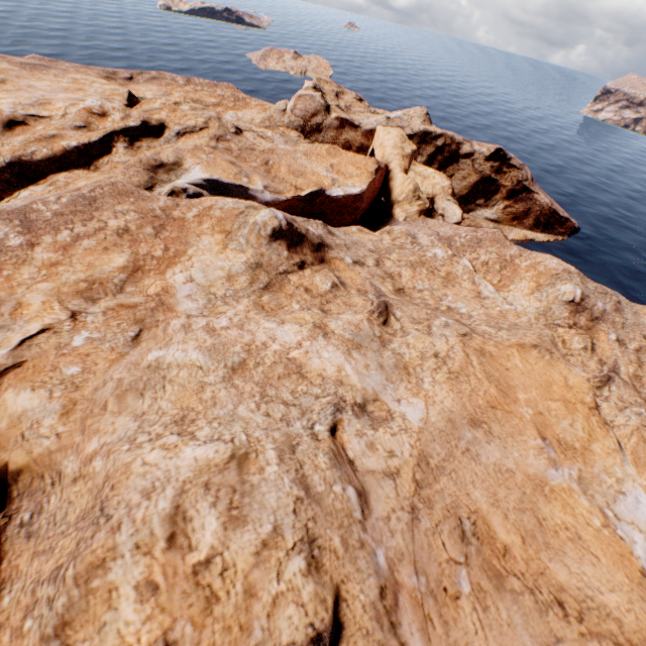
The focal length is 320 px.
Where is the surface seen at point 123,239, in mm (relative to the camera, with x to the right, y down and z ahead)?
(-11948, -4991, 19359)

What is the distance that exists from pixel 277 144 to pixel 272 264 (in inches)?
1041

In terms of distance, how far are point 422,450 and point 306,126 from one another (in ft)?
171

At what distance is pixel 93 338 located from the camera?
1538 cm

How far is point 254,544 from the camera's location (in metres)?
9.19

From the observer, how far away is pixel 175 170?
84.7ft

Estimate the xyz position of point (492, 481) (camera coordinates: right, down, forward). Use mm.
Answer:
(6985, 6568, 13344)

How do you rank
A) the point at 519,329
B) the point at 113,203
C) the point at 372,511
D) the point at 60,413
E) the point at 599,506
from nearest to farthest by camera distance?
the point at 372,511, the point at 60,413, the point at 599,506, the point at 519,329, the point at 113,203

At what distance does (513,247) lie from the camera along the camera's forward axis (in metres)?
32.9

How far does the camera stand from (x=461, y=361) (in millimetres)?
16062

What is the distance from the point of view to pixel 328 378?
14.8 meters

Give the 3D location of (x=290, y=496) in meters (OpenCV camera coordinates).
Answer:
(-1.03, 5.43, 10.14)

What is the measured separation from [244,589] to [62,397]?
10366mm

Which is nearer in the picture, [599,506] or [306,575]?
[306,575]

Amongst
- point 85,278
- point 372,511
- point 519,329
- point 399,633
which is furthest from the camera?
point 519,329

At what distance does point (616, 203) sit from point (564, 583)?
91090mm

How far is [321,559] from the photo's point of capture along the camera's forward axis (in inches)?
370

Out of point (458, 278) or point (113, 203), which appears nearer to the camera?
point (113, 203)

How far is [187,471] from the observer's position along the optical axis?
33.2 feet

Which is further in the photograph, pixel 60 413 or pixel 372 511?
pixel 60 413

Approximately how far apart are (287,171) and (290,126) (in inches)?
829

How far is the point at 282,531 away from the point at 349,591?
249cm

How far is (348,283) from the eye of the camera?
22062 millimetres
